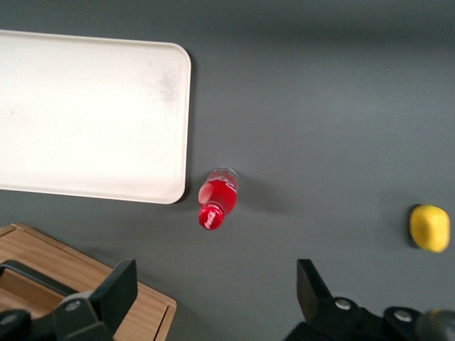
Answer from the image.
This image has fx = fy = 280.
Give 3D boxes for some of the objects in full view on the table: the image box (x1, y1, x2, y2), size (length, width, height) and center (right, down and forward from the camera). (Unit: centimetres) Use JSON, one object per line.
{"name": "red soda bottle", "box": [198, 167, 238, 229], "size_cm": [4.5, 4.1, 17.7], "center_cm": [-0.8, 2.6, 38.5]}

